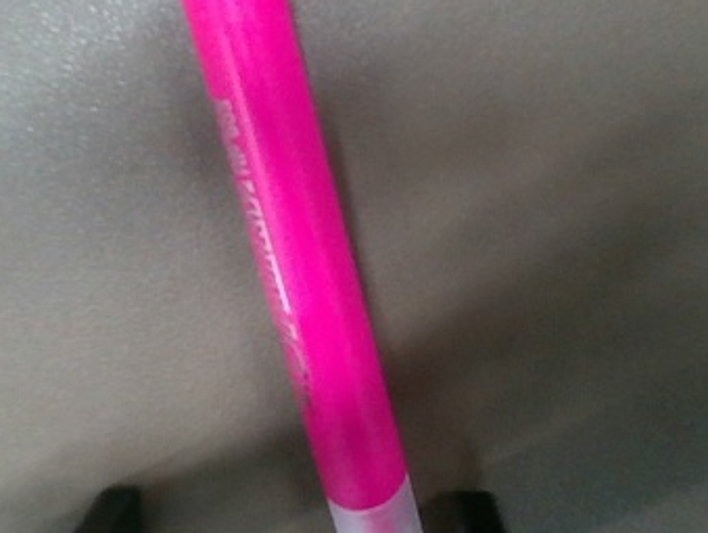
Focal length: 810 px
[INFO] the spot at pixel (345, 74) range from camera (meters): 0.127
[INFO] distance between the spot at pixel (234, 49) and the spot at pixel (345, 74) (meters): 0.020
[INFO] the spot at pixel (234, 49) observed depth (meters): 0.115
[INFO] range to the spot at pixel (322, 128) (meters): 0.130
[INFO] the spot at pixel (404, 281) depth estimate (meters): 0.139
